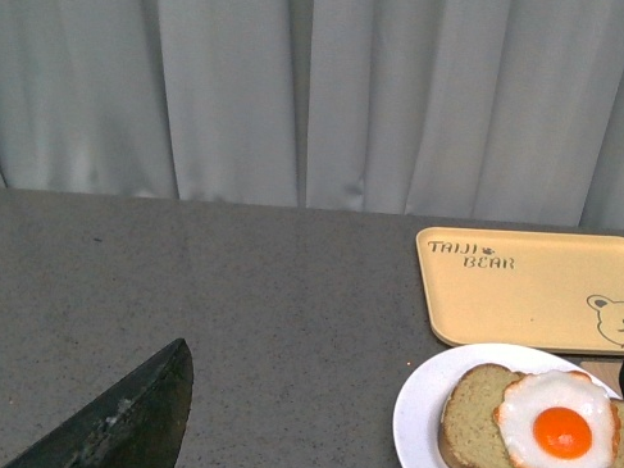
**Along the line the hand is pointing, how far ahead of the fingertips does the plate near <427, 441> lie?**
The plate near <427, 441>: 19.2 cm.

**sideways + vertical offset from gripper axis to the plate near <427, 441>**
The gripper should go 4.5 cm to the right and 24.7 cm down.

